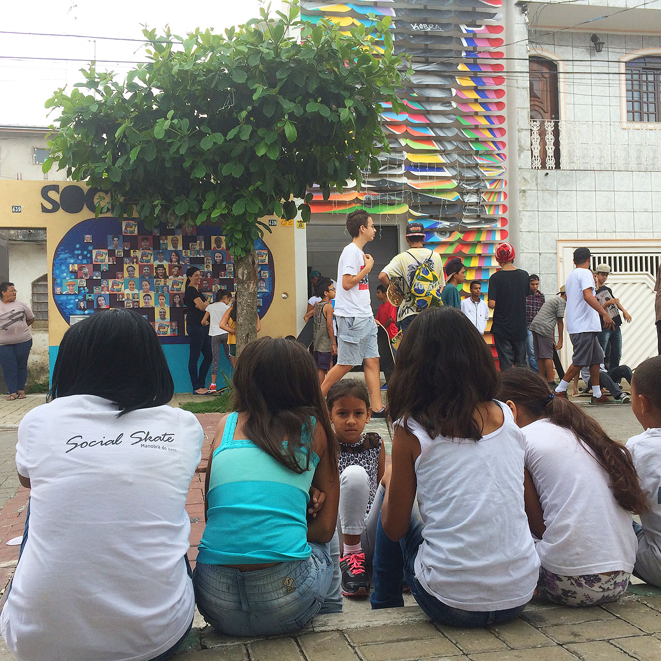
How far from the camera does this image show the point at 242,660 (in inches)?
86.4

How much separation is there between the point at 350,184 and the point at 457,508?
927 centimetres

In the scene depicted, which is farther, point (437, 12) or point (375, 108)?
point (437, 12)

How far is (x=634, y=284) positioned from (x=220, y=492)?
1191cm

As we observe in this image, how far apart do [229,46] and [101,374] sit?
260 inches

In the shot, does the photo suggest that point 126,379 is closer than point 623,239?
Yes

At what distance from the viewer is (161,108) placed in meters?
8.29

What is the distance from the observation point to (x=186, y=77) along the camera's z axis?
795cm

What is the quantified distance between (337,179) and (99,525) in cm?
739

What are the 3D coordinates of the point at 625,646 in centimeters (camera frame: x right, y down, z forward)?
(96, 103, 225)

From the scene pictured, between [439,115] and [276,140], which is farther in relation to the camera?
[439,115]

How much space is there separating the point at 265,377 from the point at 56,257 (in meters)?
8.53

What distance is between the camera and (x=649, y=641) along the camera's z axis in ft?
7.47

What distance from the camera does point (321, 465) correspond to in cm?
253

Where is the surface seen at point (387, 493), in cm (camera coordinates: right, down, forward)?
(21, 61, 256)

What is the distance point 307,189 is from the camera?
10.1m

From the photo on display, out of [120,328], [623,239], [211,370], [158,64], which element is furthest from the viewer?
[623,239]

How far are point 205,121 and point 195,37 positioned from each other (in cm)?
93

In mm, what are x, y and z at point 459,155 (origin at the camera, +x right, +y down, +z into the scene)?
(2169, -2952, 11609)

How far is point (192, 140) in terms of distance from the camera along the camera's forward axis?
8188 millimetres

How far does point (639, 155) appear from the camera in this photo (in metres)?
13.0

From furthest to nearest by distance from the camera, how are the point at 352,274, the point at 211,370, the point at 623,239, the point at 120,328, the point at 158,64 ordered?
the point at 623,239, the point at 211,370, the point at 158,64, the point at 352,274, the point at 120,328

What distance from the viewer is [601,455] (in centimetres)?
264
